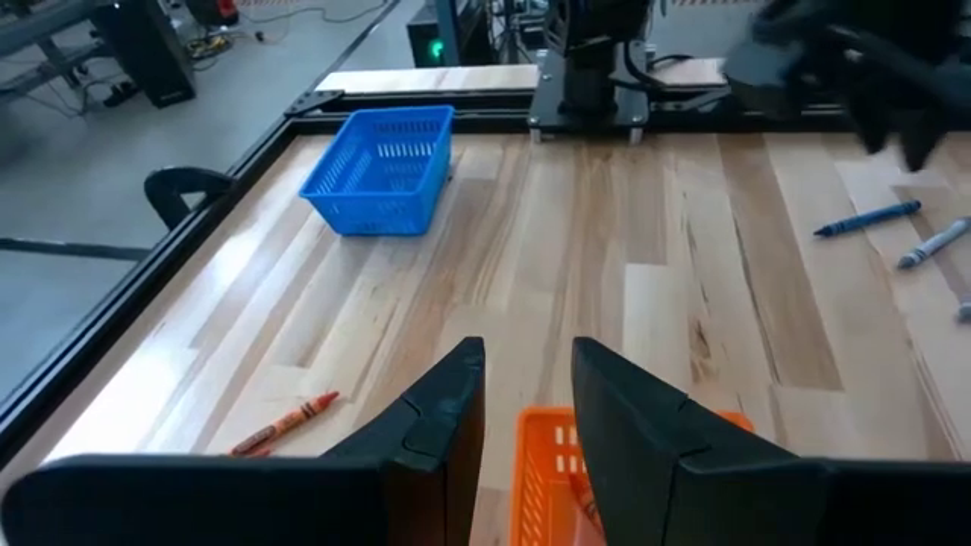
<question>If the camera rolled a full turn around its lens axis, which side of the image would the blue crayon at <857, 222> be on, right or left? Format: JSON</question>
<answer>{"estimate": "right"}</answer>
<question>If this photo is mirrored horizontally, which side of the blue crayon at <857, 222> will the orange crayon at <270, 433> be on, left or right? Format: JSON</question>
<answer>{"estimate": "right"}</answer>
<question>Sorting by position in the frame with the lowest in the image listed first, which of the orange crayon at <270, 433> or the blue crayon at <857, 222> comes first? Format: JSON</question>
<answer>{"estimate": "the orange crayon"}</answer>
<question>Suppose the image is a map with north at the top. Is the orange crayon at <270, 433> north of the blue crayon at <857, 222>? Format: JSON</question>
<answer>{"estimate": "no"}</answer>
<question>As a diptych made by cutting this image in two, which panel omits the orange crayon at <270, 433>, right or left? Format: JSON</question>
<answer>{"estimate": "right"}</answer>
